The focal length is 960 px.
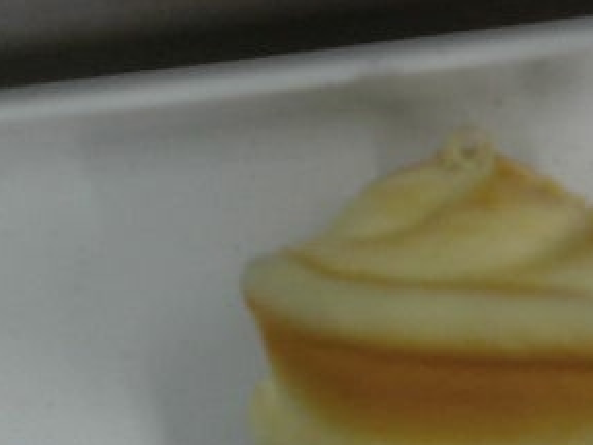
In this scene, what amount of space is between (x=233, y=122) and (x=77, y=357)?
0.051m

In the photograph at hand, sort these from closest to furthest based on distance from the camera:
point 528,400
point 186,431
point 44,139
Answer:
point 528,400 → point 44,139 → point 186,431

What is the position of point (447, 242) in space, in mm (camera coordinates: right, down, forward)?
(18, 2, 115)

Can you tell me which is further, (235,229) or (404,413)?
(235,229)

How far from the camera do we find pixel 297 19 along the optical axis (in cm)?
13.5

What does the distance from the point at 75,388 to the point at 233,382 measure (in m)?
0.027

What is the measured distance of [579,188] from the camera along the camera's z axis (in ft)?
0.477

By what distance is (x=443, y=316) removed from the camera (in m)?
0.110

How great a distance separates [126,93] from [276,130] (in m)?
0.023

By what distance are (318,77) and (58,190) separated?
4.5 centimetres

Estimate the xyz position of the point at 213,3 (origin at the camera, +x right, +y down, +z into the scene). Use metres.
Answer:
(-0.012, -0.031, 0.135)

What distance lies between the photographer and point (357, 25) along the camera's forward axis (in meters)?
0.135

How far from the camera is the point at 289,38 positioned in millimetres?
137

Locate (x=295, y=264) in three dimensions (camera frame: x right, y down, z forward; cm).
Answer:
(0.0, 0.5, 12.0)

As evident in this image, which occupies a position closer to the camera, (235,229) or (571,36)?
(571,36)

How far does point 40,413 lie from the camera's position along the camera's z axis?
0.171 m

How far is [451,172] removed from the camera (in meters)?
0.134

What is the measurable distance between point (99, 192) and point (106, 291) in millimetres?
18

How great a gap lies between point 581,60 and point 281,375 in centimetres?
6.2

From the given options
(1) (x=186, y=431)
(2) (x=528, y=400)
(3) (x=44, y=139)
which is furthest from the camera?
(1) (x=186, y=431)

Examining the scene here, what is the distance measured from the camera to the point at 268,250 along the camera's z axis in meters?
0.153

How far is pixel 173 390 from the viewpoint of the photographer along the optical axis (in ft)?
0.550
